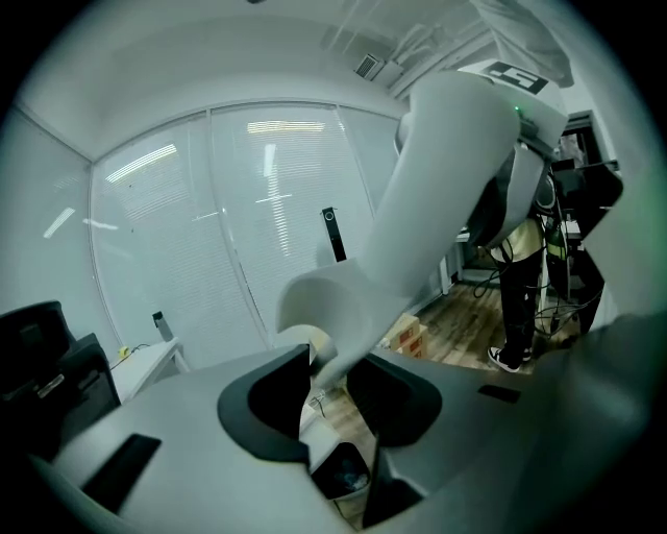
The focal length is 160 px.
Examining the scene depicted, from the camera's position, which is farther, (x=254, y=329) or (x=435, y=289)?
(x=435, y=289)

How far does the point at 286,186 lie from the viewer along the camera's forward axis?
105.3 centimetres

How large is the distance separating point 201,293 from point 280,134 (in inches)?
52.00

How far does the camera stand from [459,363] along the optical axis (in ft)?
2.818

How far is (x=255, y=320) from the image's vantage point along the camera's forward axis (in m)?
1.015

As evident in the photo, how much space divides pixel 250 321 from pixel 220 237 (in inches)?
23.84

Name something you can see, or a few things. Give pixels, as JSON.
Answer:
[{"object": "black trash can", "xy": [345, 475]}, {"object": "standing person", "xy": [518, 283]}]

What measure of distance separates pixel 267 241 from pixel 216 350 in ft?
2.841

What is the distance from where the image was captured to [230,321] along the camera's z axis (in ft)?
3.098

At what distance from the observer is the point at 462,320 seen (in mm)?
1242

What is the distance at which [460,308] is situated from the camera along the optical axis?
4.661ft

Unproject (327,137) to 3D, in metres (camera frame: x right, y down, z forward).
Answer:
(-0.018, -1.161, 1.157)

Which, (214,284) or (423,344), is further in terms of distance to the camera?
(423,344)

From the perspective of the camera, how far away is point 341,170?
4.011 feet

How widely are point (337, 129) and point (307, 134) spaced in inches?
12.29

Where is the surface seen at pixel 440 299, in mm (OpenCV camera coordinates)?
(1388, 396, 1728)

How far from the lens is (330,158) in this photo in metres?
1.179
